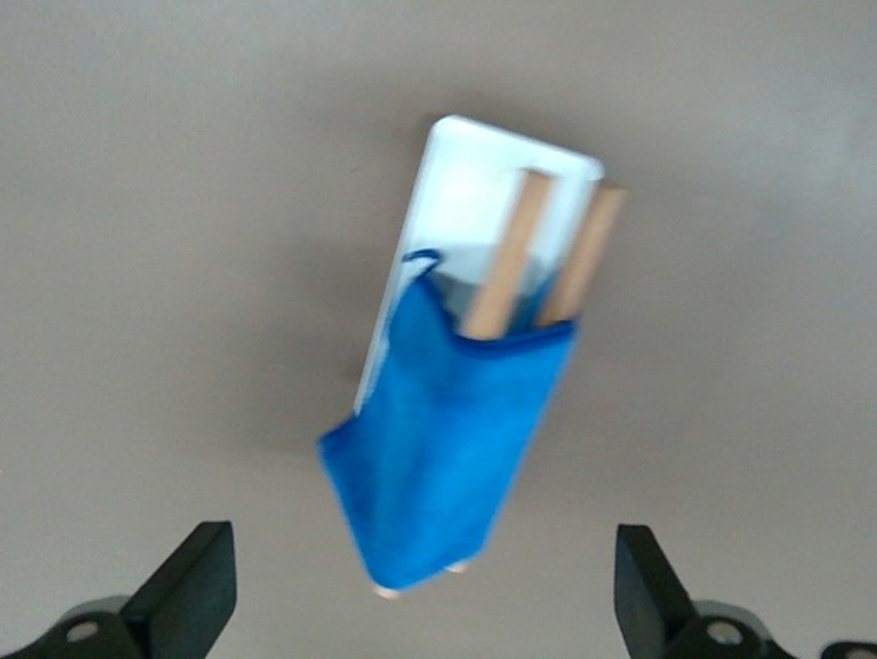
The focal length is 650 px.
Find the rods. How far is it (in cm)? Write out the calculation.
Location: (511, 246)
Edge pixels: (479, 338), (546, 176)
Size in the image = sqrt((546 - 479)^2 + (338 - 176)^2) = 175 px
True size ≈ 8.0 cm
Depth = focal length * true size / size in the image = 650 * 8.0 / 175 = 29.7 cm
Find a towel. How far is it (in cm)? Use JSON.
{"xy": [442, 429], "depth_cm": 31.6}
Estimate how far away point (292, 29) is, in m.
0.362
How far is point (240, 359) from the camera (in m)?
0.431
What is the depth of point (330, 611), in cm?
51.9
